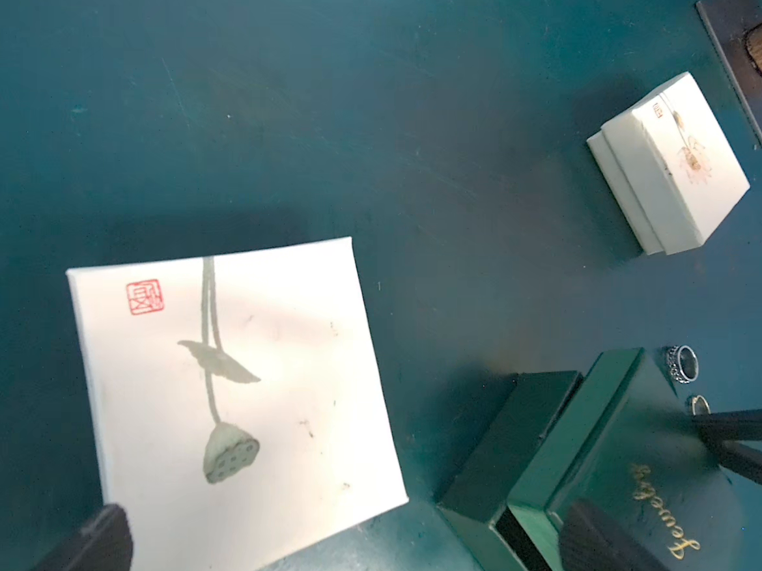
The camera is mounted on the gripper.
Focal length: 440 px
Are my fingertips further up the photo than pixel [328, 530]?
yes
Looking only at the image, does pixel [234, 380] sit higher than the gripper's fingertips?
yes
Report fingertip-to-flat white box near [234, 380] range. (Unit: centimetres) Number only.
4.8
